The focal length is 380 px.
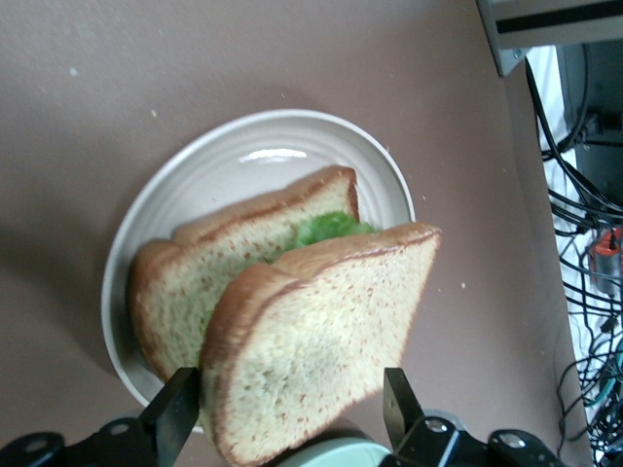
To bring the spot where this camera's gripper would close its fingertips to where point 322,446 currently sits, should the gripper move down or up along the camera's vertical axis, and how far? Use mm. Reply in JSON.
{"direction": "down", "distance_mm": 108}

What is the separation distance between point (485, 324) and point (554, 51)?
10.94 inches

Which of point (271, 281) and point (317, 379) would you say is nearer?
point (271, 281)

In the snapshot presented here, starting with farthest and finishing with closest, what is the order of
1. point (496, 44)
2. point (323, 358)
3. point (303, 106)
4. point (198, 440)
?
point (496, 44), point (198, 440), point (303, 106), point (323, 358)

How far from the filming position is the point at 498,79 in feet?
0.994

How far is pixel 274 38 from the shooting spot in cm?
19.8

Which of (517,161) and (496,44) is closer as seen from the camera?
(496,44)

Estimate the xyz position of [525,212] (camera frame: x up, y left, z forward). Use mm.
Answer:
(26, -218, 389)

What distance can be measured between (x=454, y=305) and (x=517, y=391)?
26.3cm

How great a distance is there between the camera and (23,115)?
15.3cm

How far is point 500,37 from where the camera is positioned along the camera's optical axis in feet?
0.903

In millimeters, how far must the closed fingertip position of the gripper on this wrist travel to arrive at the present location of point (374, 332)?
52

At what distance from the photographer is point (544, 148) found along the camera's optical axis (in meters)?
0.372

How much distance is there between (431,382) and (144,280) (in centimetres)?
32.3

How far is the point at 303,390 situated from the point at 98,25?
0.583 ft

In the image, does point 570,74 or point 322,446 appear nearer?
point 322,446

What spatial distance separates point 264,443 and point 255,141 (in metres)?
0.143

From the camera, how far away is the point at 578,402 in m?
0.704

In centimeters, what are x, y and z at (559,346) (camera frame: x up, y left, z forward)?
(-16.5, -36.9, 56.4)

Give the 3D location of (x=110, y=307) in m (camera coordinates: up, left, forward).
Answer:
(-0.031, 0.090, 0.166)

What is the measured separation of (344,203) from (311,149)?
0.037m

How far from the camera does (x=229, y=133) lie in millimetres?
177

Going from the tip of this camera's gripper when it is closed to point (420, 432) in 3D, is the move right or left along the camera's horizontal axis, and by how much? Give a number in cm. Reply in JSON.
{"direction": "right", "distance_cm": 4.0}

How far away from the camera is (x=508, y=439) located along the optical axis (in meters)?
0.099

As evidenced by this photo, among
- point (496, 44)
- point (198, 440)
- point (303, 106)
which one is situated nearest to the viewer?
point (303, 106)

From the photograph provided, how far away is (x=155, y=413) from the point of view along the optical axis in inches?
4.66

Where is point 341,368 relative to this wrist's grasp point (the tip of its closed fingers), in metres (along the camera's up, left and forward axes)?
(0.000, -0.023, 0.015)
